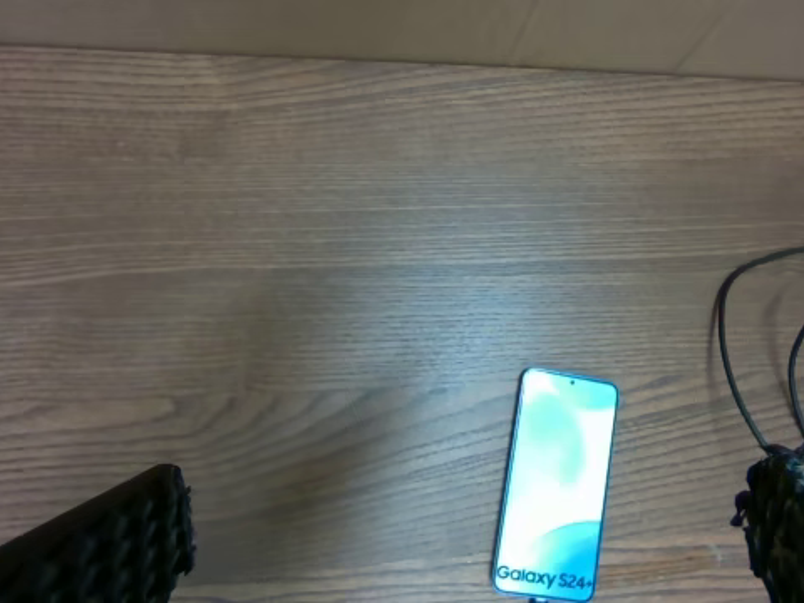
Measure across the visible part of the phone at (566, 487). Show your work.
Physical size: about 7.4 cm
Edge pixels: (507, 479), (604, 493)
Size in pixels = sqrt((604 - 507)^2 + (493 - 479)^2) = 98 px
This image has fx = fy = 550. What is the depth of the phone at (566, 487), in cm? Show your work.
Depth = focal length * physical size / size in pixels = 550 * 7.4 / 98 = 41.5 cm
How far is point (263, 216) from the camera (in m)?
0.40
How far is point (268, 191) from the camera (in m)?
0.40
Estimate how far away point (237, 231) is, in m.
0.39
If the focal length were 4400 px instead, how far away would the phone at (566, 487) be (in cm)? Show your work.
Depth = focal length * physical size / size in pixels = 4400 * 7.4 / 98 = 332.2 cm
